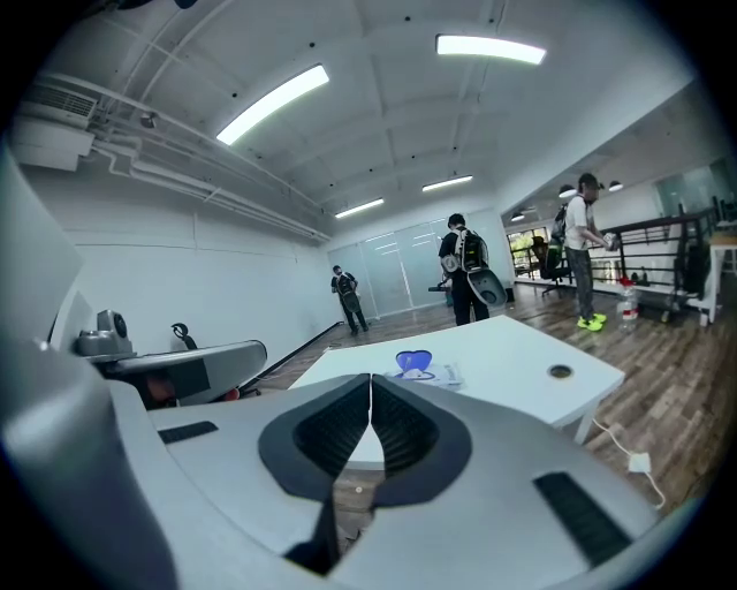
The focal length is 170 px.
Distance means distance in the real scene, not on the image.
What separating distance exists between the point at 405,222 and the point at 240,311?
14.559 ft

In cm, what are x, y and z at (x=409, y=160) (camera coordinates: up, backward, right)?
(312.7, -350.0, 91.6)

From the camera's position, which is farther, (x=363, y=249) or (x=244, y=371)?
(x=363, y=249)

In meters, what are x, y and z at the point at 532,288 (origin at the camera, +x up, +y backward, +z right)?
(0.095, -3.233, 3.817)

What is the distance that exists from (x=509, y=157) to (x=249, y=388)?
21.530ft

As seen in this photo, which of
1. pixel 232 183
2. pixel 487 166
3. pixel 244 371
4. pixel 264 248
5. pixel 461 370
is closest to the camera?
pixel 244 371

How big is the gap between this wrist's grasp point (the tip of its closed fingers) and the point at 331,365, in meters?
0.645

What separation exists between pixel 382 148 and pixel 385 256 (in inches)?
107.53

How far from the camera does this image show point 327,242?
525.8 centimetres

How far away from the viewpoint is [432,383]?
0.374 meters

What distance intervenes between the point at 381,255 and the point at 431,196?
7.281 ft

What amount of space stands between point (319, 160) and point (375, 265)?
3.006 meters

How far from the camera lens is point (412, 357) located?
488 mm

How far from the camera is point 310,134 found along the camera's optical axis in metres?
2.226

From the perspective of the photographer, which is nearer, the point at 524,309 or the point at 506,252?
the point at 524,309

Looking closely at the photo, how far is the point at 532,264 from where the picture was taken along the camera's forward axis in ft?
12.074

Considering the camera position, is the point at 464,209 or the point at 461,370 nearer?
the point at 461,370

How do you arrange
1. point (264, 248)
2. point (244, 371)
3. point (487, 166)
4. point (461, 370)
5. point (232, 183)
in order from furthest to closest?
point (487, 166), point (264, 248), point (232, 183), point (461, 370), point (244, 371)

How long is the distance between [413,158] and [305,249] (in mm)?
3561

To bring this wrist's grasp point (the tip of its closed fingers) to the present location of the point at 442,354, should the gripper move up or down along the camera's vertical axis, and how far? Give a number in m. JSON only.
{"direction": "down", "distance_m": 0.155}

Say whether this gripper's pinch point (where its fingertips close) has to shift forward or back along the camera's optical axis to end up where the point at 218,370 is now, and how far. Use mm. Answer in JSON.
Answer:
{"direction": "back", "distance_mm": 23}

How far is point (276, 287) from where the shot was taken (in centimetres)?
321.2

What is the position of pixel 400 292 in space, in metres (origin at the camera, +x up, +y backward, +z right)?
(0.016, -4.859, 0.832)

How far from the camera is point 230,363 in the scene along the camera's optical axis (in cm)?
9.3

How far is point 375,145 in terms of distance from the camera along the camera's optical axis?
287.1 cm

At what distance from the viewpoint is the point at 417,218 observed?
180.28 inches

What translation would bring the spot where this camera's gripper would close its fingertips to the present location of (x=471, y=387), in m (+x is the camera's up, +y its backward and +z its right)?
(-0.167, -0.234, 0.240)
